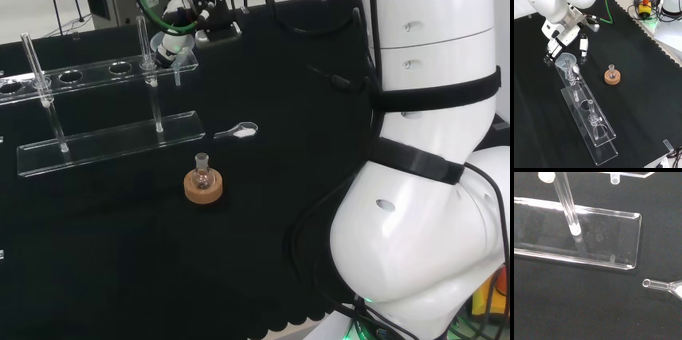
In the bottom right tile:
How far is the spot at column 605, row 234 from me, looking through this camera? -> Roughly 13.4 inches.
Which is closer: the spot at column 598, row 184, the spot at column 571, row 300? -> The spot at column 571, row 300.
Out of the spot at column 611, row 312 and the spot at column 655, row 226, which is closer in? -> The spot at column 611, row 312.
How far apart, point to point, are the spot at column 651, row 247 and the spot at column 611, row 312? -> Roughly 4.6 inches.
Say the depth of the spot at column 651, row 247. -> Roughly 13.0 inches.
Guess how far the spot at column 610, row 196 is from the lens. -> Roughly 14.6 inches.
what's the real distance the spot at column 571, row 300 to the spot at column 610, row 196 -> Roughly 7.4 inches.
